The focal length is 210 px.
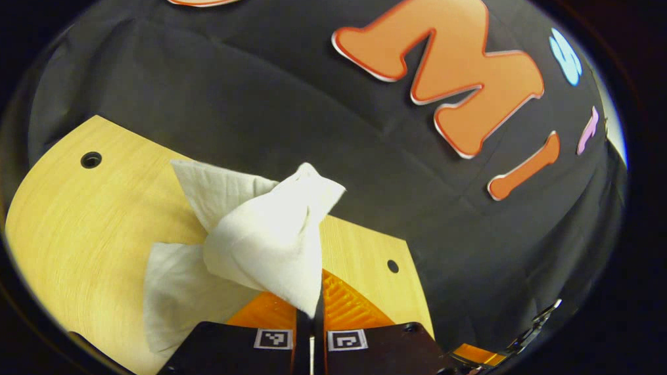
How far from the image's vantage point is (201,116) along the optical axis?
34.5cm

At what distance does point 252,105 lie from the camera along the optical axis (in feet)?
1.09

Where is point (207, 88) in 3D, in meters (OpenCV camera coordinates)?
(-0.224, -0.206, 0.294)

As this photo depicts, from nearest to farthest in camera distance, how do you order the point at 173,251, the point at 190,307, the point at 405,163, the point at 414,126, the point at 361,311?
the point at 361,311
the point at 190,307
the point at 173,251
the point at 414,126
the point at 405,163

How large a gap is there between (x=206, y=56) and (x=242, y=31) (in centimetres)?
8.4

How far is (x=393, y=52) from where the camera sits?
0.24 m

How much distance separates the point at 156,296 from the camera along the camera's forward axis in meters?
0.19

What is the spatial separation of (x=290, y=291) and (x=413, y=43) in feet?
1.18

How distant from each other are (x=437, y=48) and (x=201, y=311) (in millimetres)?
584

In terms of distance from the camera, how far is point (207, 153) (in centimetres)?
42.8

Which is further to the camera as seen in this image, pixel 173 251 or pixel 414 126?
pixel 414 126

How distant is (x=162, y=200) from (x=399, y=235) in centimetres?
74.5

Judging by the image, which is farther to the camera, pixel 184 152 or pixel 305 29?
pixel 184 152

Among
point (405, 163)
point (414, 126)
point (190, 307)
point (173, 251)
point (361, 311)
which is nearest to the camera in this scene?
point (361, 311)

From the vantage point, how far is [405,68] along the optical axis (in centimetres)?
26.4

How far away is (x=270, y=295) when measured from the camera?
99 millimetres

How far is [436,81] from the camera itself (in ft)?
0.89

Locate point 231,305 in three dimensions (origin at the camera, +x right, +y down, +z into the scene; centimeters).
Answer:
(-15.6, 21.7, 25.8)

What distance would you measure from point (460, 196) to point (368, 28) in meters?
0.52

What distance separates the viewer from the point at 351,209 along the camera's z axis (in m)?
0.60

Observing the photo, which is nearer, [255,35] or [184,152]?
[255,35]

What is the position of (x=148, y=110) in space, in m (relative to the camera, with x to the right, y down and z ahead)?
(-0.409, -0.197, 0.304)

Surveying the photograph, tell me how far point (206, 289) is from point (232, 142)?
1.110 feet
